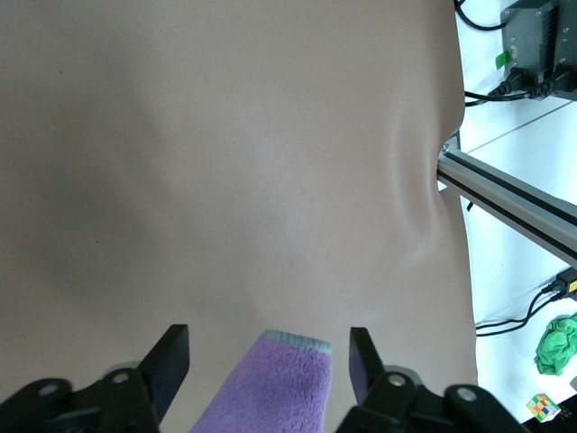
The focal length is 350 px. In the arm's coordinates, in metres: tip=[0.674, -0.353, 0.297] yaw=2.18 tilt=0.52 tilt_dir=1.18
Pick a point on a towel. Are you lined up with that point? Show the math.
Towel: pixel (277, 388)
Spot straight below the gripper: (205, 153)
Offset right in the picture ≈ 0.000 m
Offset up in the picture ≈ -0.007 m
Picture right, in the arm's axes = (cos(yaw), sin(yaw)) = (cos(2.18), sin(2.18)) = (-0.572, 0.820)
Picture up, in the arm's axes = (-sin(yaw), cos(yaw)) = (-0.820, -0.572)
Move = offset right * picture right + offset up * picture up = 0.000 * (-0.572, 0.820) + (-0.007) * (-0.820, -0.572) = (0.006, 0.004) m
Goal = tip + move = (0.674, -0.353) + (0.006, 0.004) = (0.680, -0.349) m
Distance to move = sqrt(0.006^2 + 0.004^2) = 0.007 m
Lined up (within 0.02 m)? 0.007 < 0.02, so yes
